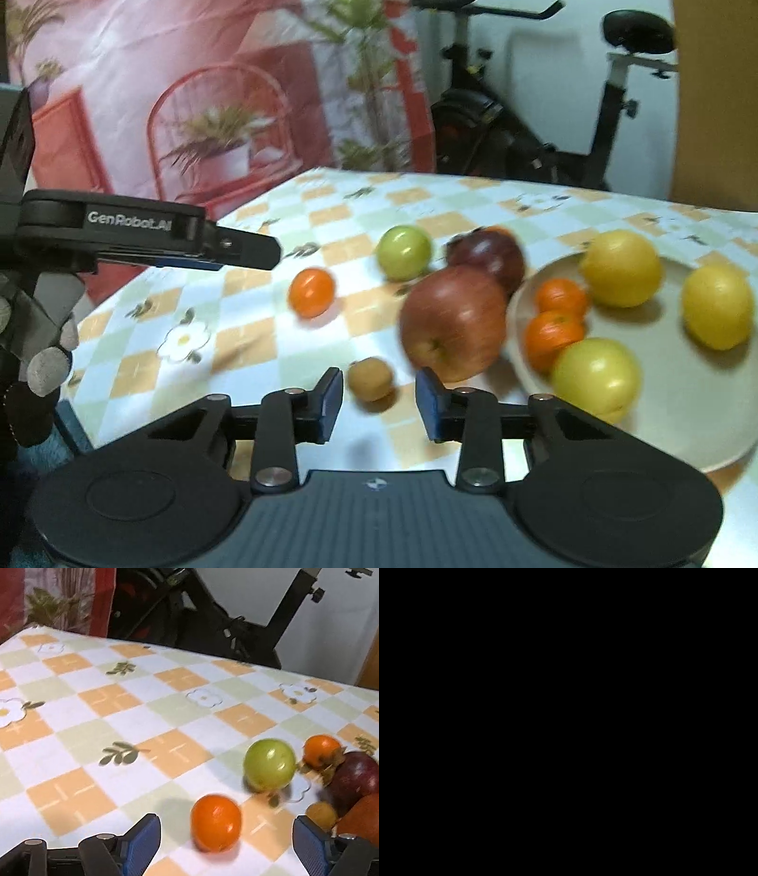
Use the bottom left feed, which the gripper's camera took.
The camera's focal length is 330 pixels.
Does the camera see the orange near (x=217, y=822) at a greater distance than the spot at (x=96, y=624)? Answer yes or no.
=> No.
Could you estimate how far the exercise bike near (x=285, y=613) is from the camera? Report lengths in mm. Digits only.
=> 1002
Tell me the distance between the camera and the spot at (x=356, y=690). Report lengths in mm. Digits only.
=> 533
what is distance between the exercise bike near (x=285, y=613) and the worktop near (x=65, y=728)
Report lengths in mm. Digits only.
=> 889
From this vantage point, how far off is the spot at (x=295, y=781)? Report lengths in mm. Digits only.
=> 304
What distance is the worktop near (x=65, y=728) from the camera at? Report lengths in mm. Digits only.
=> 313
Please verify whether the lens is less than 230 millimeters from the spot at (x=67, y=656). Answer yes or no.
=> No.
What's the depth of the spot at (x=88, y=669) in this frame? Report lengths in mm. Digits only.
=> 421
